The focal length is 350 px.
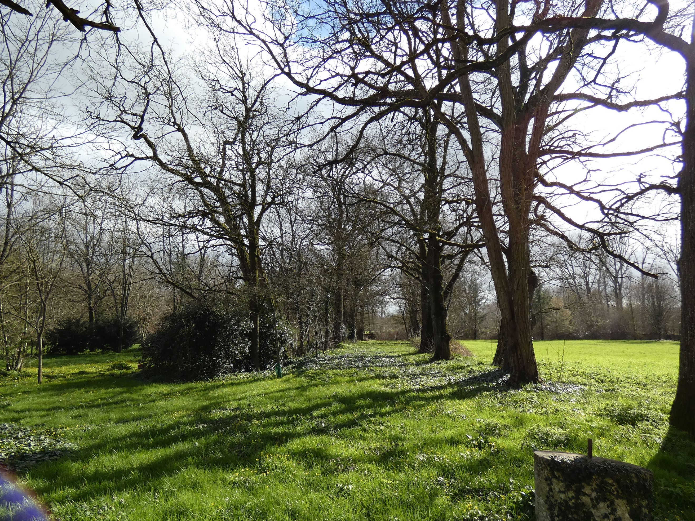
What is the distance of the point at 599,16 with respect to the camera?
29.6ft

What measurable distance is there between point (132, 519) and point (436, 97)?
915 cm

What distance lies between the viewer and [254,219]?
53.9ft

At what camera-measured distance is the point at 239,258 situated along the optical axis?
17053 millimetres

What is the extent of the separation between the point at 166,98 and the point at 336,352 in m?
15.9

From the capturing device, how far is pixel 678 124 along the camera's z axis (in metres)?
6.60

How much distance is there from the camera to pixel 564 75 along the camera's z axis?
9.63 metres

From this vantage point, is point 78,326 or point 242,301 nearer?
point 242,301

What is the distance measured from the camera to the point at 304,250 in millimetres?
21648

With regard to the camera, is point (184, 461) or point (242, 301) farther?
point (242, 301)

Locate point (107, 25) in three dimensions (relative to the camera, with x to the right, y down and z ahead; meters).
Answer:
(-2.43, -2.39, 3.74)

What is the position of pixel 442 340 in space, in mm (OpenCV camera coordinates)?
(4551, 3778, 16581)

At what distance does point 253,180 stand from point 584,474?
15247 millimetres

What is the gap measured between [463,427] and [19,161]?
30.5ft

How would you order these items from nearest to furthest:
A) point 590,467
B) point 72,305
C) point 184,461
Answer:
point 590,467, point 184,461, point 72,305

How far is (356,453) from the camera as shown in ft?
17.0

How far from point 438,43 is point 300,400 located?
27.2ft

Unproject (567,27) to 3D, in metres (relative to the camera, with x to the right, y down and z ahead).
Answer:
(3.34, -3.53, 5.15)

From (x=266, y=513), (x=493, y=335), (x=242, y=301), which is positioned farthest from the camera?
(x=493, y=335)

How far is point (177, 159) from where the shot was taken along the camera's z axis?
12.2 metres

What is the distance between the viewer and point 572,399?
8136 mm

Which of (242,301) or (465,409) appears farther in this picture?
(242,301)

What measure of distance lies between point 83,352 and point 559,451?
1431 inches
